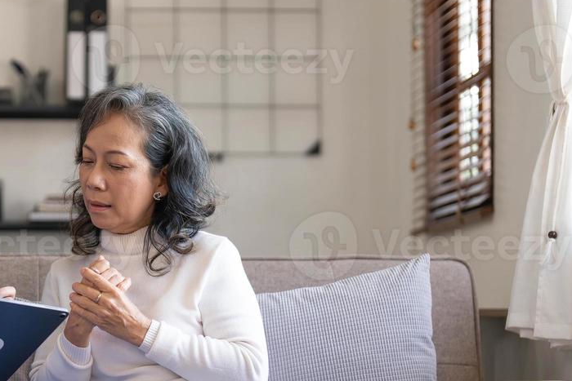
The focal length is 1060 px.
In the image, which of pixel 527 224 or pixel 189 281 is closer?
pixel 189 281

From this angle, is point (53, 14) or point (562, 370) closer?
point (562, 370)

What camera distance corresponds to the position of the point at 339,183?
13.6 feet

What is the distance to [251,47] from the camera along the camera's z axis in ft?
13.5

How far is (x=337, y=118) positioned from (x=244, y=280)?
231 centimetres

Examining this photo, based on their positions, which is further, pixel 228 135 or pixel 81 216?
pixel 228 135

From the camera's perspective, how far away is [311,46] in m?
4.17

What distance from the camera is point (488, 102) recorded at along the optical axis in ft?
10.4

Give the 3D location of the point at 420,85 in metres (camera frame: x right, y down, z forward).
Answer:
(0.46, -0.36, 3.83)

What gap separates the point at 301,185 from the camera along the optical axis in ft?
13.5

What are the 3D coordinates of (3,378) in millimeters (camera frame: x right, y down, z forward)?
(-473, 316, 1730)

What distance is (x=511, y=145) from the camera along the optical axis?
2.92 m

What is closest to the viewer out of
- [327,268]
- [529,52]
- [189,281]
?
[189,281]

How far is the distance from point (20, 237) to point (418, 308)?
2.11 meters

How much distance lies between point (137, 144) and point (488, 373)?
53.5 inches

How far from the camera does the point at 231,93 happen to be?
4094mm

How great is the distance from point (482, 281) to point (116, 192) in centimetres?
154

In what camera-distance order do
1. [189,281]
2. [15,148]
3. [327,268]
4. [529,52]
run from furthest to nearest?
[15,148], [529,52], [327,268], [189,281]

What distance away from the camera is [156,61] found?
4.05 m

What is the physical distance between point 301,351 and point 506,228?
43.3 inches

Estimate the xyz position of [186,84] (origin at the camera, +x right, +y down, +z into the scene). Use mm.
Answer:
(-380, -405, 4073)

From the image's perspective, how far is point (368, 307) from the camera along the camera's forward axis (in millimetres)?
2074

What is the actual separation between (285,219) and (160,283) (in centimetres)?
225
